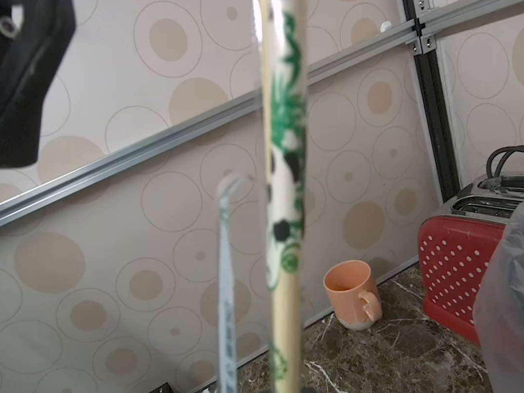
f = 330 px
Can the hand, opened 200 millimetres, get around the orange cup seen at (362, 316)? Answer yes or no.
Yes.
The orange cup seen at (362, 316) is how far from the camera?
About 58.4 centimetres.
